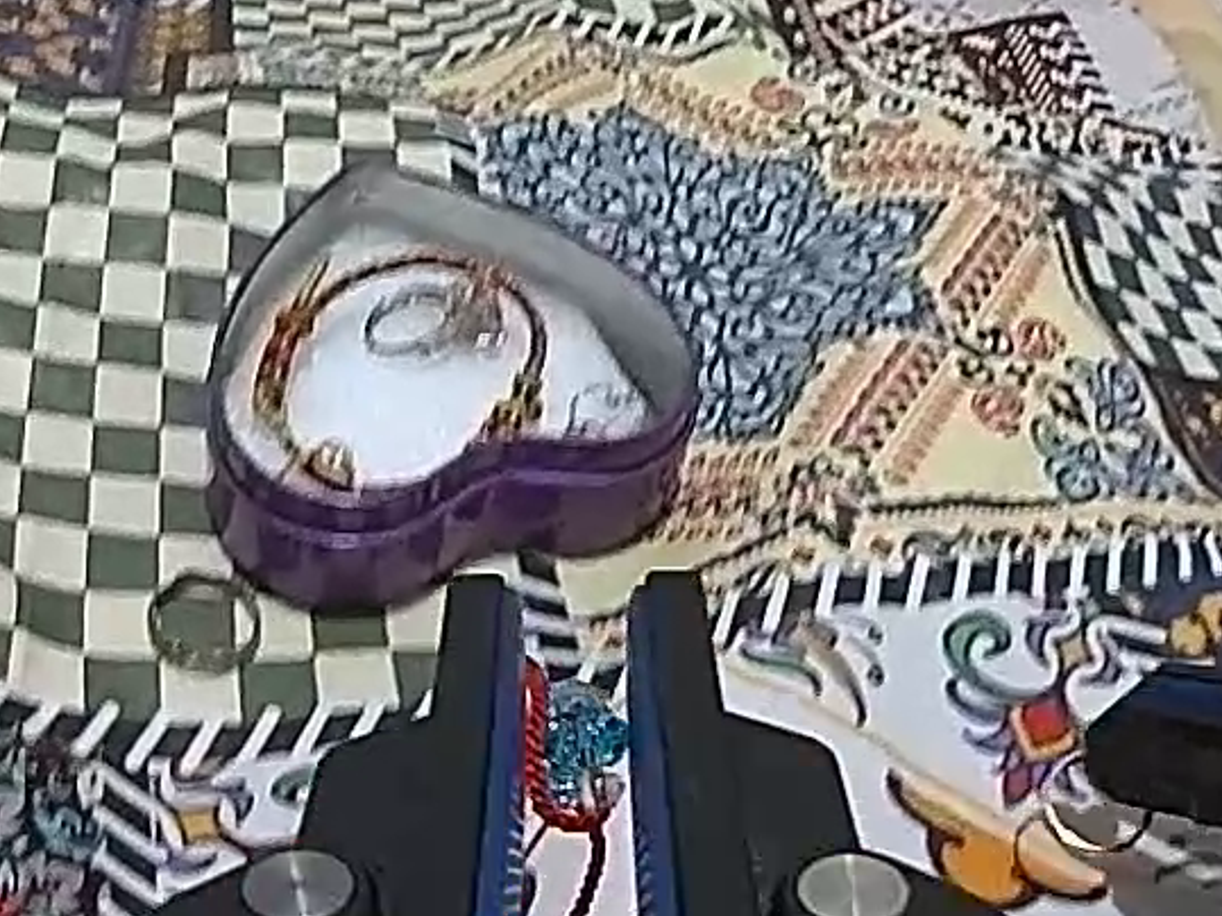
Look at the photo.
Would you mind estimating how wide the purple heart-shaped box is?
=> approx. 9.9cm
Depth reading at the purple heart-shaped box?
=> approx. 25.8cm
